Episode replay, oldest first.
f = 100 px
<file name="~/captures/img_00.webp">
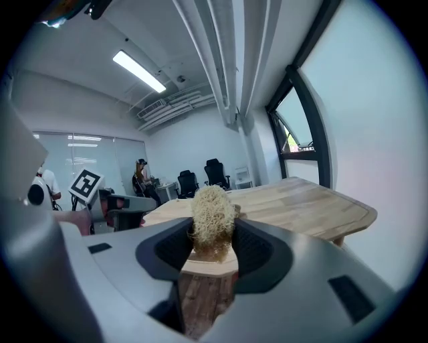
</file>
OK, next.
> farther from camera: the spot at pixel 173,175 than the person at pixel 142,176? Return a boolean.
True
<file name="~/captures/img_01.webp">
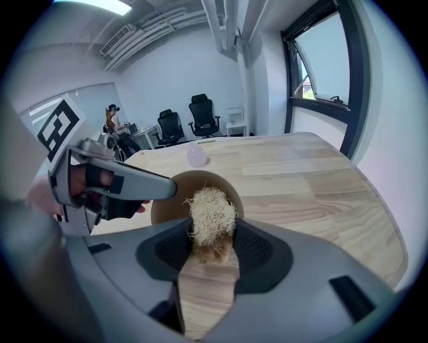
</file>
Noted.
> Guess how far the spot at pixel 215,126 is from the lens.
Roughly 2.06 metres
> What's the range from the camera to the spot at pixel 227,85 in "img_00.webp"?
Roughly 1.15 metres
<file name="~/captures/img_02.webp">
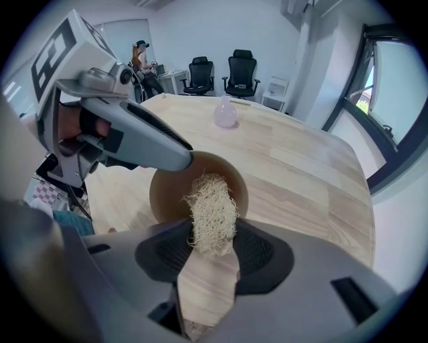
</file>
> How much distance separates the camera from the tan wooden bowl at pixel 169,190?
Roughly 0.12 metres
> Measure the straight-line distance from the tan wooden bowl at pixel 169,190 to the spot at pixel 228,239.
Roughly 0.09 metres
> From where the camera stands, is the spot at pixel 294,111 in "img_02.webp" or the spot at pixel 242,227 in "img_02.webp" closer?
The spot at pixel 242,227 in "img_02.webp"
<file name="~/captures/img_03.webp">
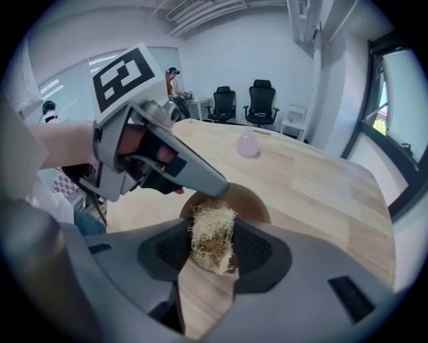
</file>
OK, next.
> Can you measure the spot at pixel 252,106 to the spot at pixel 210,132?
Roughly 1.90 metres
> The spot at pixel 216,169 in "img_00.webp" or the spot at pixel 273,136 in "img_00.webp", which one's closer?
The spot at pixel 273,136 in "img_00.webp"
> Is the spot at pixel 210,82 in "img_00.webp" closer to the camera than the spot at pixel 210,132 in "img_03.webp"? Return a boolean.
False
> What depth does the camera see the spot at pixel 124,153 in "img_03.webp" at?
Roughly 0.07 metres
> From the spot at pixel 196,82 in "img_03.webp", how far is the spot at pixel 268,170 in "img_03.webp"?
Roughly 3.23 metres
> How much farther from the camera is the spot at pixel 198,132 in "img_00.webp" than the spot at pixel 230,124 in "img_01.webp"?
0.91 metres
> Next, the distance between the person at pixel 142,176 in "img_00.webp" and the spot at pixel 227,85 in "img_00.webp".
Roughly 2.57 metres
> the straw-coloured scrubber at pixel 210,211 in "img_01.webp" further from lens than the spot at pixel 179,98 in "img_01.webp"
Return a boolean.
False
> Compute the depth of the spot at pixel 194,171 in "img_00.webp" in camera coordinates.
Roughly 3.04 metres
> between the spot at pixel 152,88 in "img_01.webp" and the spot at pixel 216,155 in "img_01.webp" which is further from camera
The spot at pixel 152,88 in "img_01.webp"
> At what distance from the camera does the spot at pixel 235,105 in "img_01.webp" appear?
Roughly 2.02 metres
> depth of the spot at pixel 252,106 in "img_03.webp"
Roughly 1.84 metres
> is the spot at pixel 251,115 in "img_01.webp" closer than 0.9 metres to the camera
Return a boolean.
False
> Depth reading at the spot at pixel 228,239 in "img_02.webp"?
Roughly 0.08 metres
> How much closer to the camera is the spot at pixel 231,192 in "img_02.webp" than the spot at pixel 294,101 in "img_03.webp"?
1.33 metres
